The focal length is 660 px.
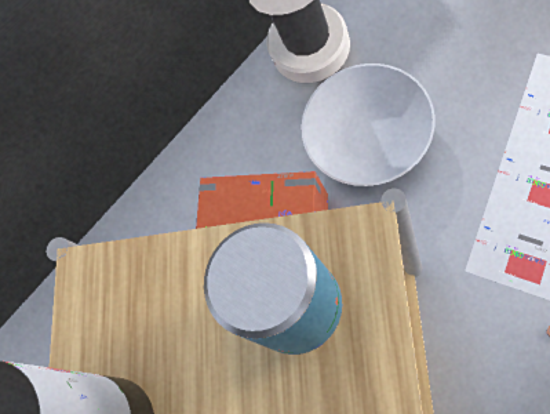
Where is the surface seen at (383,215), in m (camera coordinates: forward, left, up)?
(0.527, -0.088, -0.007)

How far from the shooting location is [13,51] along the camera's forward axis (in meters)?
0.908

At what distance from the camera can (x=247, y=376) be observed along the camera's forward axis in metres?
0.517

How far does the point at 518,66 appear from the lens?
2.630 ft

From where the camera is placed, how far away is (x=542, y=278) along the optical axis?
71.9cm

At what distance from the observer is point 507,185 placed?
0.760m

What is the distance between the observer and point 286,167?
84.2 centimetres

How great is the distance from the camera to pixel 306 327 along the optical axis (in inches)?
17.26

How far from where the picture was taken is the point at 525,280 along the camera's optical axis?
0.723 meters

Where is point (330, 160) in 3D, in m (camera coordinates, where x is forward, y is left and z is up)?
(0.810, -0.068, 0.057)

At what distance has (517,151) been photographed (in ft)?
2.525
